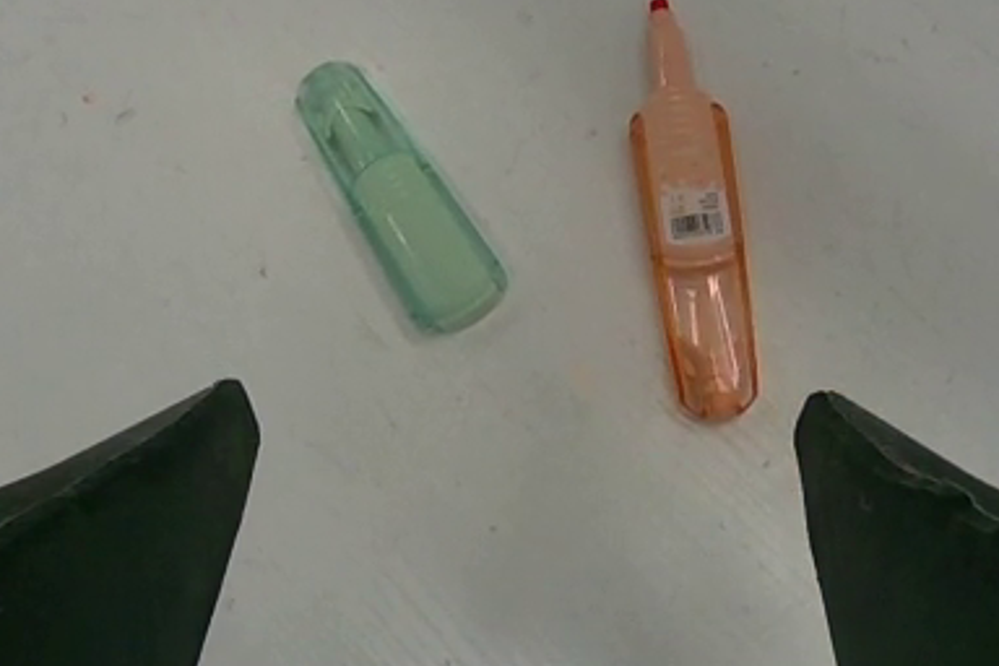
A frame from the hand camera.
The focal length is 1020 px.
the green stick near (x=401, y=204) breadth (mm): 25
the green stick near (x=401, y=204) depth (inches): 11
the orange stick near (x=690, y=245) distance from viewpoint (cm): 26
